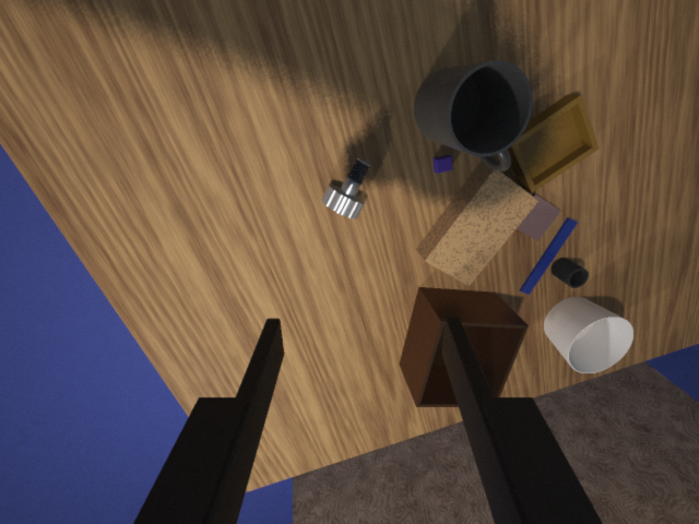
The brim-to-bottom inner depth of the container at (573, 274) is 4 cm.
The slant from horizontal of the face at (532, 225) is 0°.
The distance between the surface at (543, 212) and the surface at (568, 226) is 5 cm.
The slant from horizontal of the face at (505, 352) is 90°.
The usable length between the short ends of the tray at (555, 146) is 8 cm.
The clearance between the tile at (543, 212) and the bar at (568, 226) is 2 cm.
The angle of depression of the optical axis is 64°.
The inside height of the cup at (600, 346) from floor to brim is 6 cm.
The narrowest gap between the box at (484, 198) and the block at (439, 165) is 3 cm.
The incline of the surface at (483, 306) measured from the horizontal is 90°.
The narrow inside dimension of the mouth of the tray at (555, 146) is 6 cm.
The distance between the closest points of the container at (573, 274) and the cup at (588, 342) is 4 cm.
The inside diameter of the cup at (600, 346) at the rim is 10 cm.
